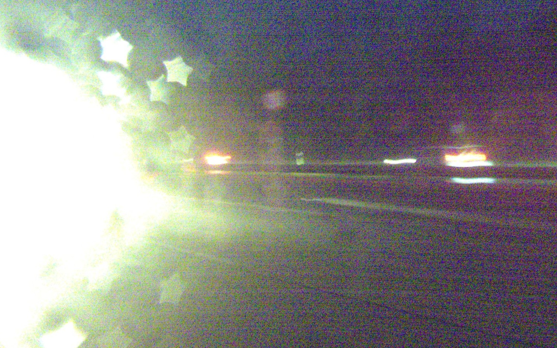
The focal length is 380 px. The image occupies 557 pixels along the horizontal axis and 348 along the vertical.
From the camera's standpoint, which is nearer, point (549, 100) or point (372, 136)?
point (549, 100)

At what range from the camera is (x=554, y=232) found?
6732 mm

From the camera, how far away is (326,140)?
33.3 metres

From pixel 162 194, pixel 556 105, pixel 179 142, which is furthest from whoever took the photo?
pixel 179 142

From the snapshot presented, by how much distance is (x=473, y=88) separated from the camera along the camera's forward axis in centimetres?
3212

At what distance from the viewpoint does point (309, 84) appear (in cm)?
3309

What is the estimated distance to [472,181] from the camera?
315 inches

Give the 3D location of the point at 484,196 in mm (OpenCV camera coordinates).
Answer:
(4315, 461, 7875)

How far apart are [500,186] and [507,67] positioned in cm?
2587

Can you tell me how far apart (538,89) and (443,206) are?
2112 cm

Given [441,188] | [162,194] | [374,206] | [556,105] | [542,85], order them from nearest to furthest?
[441,188] → [374,206] → [162,194] → [556,105] → [542,85]

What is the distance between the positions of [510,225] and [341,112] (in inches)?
1013

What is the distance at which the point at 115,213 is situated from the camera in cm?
1071

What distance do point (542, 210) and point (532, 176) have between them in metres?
2.06

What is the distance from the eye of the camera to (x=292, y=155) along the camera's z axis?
3258 centimetres

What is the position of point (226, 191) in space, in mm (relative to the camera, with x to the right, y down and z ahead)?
(-1929, 620, 14267)

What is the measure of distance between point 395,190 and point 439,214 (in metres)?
1.13

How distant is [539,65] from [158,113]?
149 feet

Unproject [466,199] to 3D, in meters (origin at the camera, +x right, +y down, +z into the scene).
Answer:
(4.13, 0.55, 8.28)

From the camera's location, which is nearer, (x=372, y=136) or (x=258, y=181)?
(x=258, y=181)

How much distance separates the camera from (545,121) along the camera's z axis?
2209 centimetres

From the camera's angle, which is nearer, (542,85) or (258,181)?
(258,181)

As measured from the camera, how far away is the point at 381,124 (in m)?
30.5
